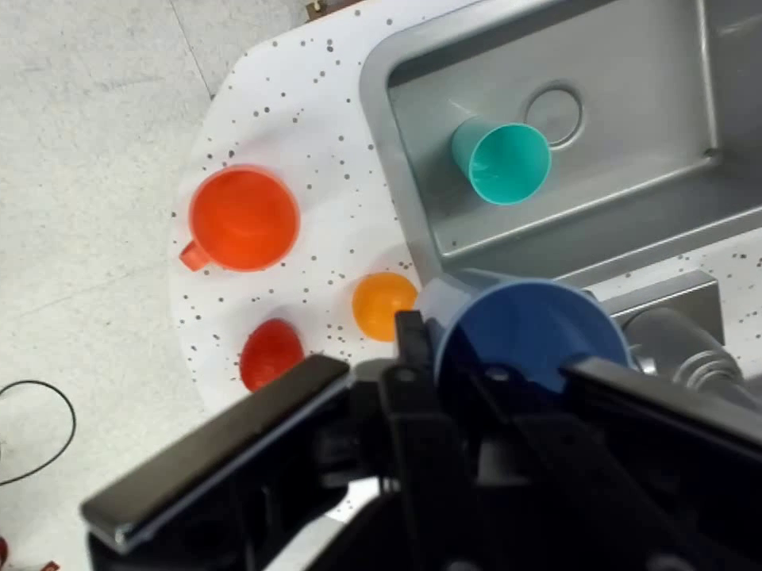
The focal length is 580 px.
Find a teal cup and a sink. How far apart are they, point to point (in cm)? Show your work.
Teal cup: pixel (509, 162), depth ~ 36.4 cm
Sink: pixel (641, 87), depth ~ 39.4 cm
Offset across the image ~ 11.4 cm
Depth offset = 39.4 - 36.4 = 3.0 cm
Straight-line distance = sqrt(offset across the image**2 + depth offset**2) = sqrt(11.4**2 + 3.0**2) = 11.8 cm
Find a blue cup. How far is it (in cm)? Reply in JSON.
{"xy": [538, 318], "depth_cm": 18.0}
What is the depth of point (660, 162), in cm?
40.7
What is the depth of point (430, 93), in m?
0.39
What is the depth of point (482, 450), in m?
0.12
